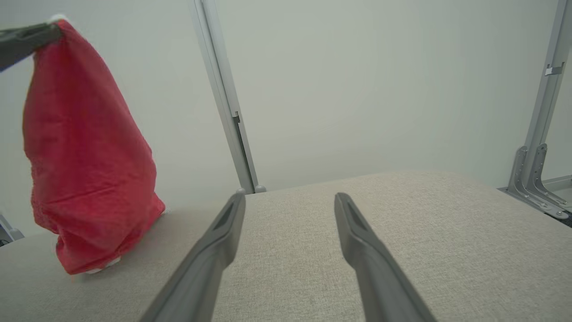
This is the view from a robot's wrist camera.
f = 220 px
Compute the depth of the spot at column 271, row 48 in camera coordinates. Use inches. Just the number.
23.9
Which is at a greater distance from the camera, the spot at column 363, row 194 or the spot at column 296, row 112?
spot at column 296, row 112
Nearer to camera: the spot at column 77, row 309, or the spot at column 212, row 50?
spot at column 77, row 309
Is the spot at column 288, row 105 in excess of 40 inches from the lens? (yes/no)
No
